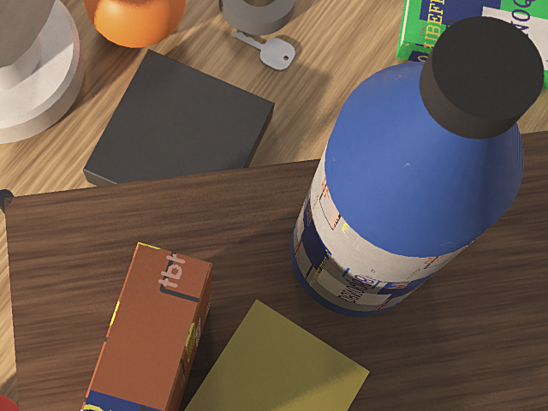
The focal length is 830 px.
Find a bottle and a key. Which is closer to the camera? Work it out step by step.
Bottle: pixel (417, 168), depth ≈ 24.2 cm
Key: pixel (271, 51), depth ≈ 64.9 cm
Compare the depths: 24.2 < 64.9
Closer: bottle
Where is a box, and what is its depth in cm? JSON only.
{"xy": [177, 126], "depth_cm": 59.8}
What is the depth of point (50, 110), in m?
0.593
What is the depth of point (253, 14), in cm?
64.0
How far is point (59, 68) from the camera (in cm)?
59.5
